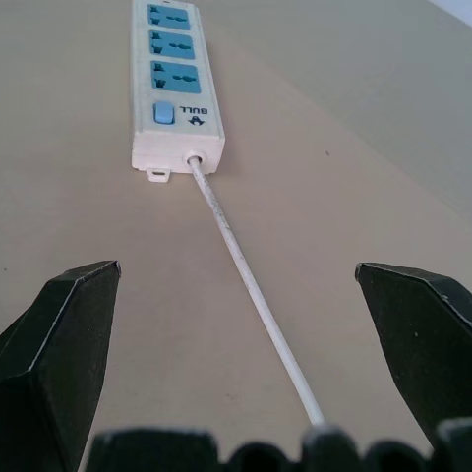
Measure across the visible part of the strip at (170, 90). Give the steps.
Real size ≈ 5.7 cm
Edge pixels: (131, 91), (215, 90)
Size in the image = √((215 − 131)² + (91 − 90)²) = 84 px
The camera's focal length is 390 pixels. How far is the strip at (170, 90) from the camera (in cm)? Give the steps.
Distance = focal length × real size / size in the image = 390 × 5.7 / 84 = 26.5 cm
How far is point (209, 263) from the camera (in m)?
0.23
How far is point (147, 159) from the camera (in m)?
0.24
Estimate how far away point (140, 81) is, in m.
0.25
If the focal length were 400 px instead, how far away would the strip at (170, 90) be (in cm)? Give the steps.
Distance = focal length × real size / size in the image = 400 × 5.7 / 84 = 27.1 cm
